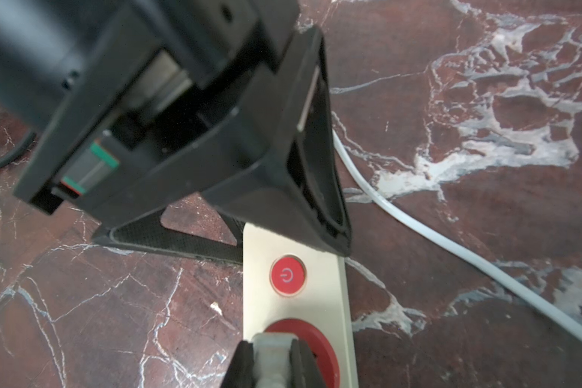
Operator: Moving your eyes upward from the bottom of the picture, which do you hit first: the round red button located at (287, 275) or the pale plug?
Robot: The pale plug
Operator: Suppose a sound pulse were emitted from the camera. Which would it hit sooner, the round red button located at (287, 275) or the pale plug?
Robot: The pale plug
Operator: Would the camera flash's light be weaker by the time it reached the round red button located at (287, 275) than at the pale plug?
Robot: Yes
